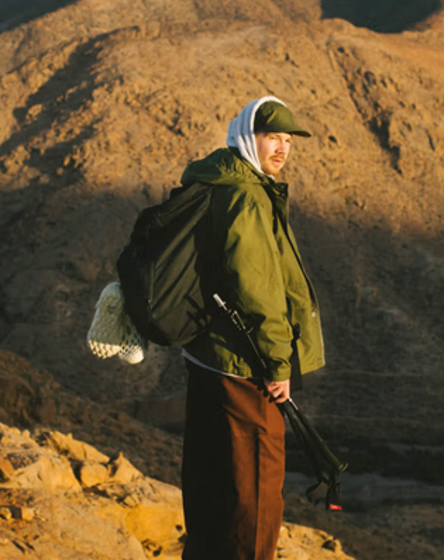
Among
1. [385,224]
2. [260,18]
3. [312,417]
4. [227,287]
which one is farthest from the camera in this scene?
[260,18]

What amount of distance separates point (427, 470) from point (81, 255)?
1005 cm

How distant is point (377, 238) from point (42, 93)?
10862mm

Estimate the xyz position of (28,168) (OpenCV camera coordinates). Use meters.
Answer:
(-5.19, -3.00, 23.52)

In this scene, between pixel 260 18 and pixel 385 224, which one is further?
pixel 260 18

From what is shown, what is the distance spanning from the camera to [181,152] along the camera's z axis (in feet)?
76.4

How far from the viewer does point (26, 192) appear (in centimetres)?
2295

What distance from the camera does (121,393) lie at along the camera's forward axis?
18.2 m

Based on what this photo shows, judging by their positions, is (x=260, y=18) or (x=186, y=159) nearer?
(x=186, y=159)

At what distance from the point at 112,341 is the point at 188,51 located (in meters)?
24.2

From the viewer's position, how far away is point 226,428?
2993 millimetres

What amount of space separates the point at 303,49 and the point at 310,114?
314cm

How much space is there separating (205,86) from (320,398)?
10.6m

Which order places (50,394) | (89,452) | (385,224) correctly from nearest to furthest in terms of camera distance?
(89,452), (50,394), (385,224)

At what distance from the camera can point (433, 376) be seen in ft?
62.6

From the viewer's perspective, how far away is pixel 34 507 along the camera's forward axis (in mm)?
5288

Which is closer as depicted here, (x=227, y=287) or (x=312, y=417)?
(x=227, y=287)

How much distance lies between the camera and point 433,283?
2140 centimetres

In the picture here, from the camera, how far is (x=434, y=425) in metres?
17.4

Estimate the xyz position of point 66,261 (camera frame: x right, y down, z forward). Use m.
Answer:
(-3.75, -0.45, 20.96)

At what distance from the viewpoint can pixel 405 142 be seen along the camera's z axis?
83.2 feet

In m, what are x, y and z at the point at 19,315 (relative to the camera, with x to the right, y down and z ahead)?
(-4.73, 0.85, 20.20)

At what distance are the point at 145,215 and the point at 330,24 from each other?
27772 mm
